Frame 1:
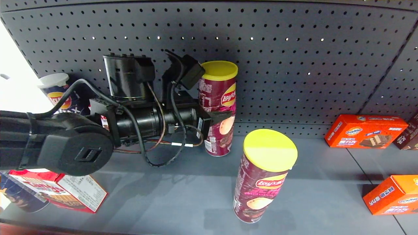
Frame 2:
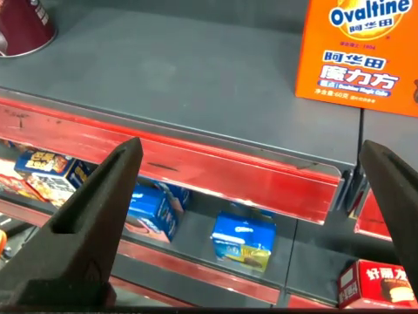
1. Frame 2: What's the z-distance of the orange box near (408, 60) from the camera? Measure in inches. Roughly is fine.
7 inches
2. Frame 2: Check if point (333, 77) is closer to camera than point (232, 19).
yep
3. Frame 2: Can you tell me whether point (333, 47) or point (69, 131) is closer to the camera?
point (333, 47)
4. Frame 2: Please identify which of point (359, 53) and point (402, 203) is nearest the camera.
point (402, 203)
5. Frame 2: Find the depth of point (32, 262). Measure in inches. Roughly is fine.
3 inches
